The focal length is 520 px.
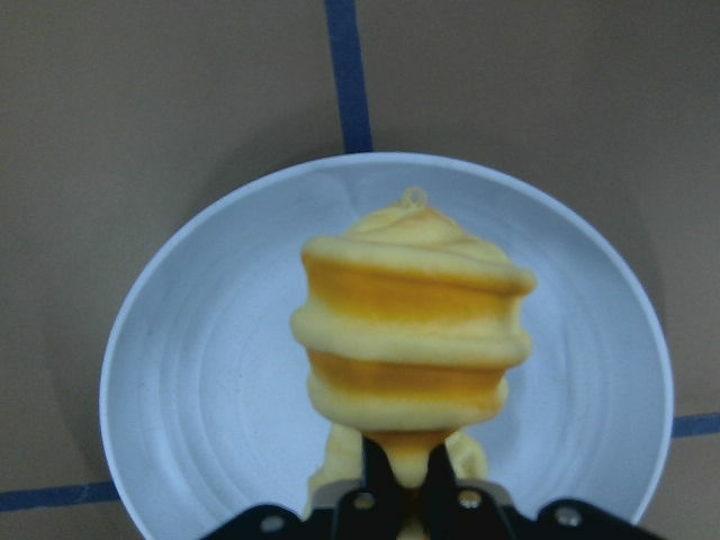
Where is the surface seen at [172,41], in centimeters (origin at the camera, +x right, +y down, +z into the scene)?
(-6.5, -7.5, 17.4)

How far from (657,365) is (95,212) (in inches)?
8.12

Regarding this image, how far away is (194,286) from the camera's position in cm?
18.3

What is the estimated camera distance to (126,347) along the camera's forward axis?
178 mm

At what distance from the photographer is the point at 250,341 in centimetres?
20.1

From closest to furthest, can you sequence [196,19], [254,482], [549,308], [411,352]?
[411,352]
[196,19]
[549,308]
[254,482]

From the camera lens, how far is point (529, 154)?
0.183m

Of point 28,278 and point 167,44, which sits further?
point 28,278

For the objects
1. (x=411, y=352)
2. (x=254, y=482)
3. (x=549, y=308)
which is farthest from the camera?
(x=254, y=482)

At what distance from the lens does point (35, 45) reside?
0.174 meters

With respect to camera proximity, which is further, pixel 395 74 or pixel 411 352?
pixel 395 74

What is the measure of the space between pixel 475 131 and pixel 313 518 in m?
0.132

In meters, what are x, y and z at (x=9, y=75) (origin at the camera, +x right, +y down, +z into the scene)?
(-0.123, -0.065, 0.177)

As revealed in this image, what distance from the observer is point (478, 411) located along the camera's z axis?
0.119 meters

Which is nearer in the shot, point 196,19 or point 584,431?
point 196,19

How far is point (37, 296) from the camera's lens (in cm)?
20.0

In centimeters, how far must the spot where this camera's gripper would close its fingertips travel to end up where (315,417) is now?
5.9

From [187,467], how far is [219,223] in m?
0.106

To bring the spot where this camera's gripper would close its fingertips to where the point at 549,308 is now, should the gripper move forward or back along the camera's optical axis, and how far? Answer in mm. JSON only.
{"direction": "forward", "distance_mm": 35}

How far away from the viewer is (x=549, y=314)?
0.195m

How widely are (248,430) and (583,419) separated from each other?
5.24 inches

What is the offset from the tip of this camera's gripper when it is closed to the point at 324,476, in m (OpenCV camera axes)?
(-0.021, -0.007, -0.028)

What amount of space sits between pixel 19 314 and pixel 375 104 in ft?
0.521

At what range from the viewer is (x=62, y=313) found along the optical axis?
20.2 centimetres

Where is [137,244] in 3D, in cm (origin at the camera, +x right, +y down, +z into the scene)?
(-8.5, -0.8, 19.4)

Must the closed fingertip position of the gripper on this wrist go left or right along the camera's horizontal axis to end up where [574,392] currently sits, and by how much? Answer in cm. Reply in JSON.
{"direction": "right", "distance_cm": 7.0}

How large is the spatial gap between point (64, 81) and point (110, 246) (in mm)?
59
